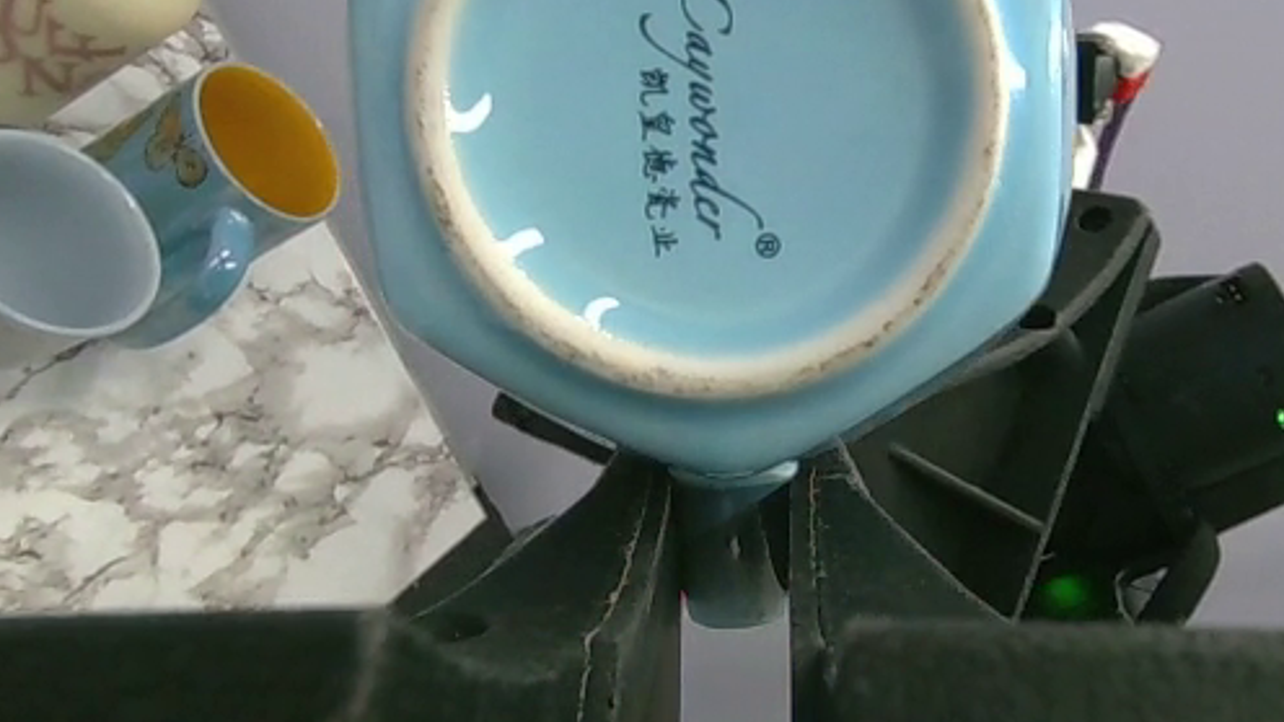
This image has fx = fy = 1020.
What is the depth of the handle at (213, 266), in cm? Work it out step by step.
Actual size ≈ 7.4 cm
Edge pixels: (147, 348), (250, 222)
Size in pixels = sqrt((250 - 147)^2 + (348 - 222)^2) = 163 px
Depth = focal length * actual size / size in pixels = 1020 * 7.4 / 163 = 46.3 cm
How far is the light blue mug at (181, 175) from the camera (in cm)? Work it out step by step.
Actual size ≈ 8.8 cm
Edge pixels: (141, 112), (244, 273)
Size in pixels = sqrt((244 - 141)^2 + (273 - 112)^2) = 191 px
Depth = focal length * actual size / size in pixels = 1020 * 8.8 / 191 = 47.0 cm
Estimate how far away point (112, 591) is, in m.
0.444
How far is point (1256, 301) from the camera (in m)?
0.282
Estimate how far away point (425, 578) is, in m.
0.624
